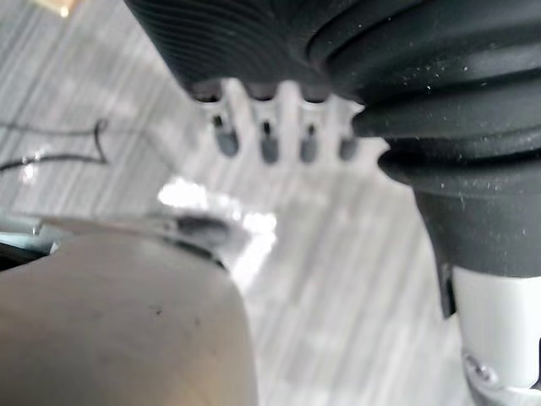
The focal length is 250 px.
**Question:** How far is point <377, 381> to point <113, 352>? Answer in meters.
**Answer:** The distance is about 0.776 meters.

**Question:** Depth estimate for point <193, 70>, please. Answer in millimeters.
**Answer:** It's about 86 millimeters away.

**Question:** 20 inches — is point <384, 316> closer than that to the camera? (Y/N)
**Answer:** N

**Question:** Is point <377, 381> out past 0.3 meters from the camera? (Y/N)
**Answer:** Y

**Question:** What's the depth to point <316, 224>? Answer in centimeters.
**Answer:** The depth is 61.5 centimeters.

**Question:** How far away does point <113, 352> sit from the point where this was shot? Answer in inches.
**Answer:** Roughly 3.7 inches from the viewpoint.

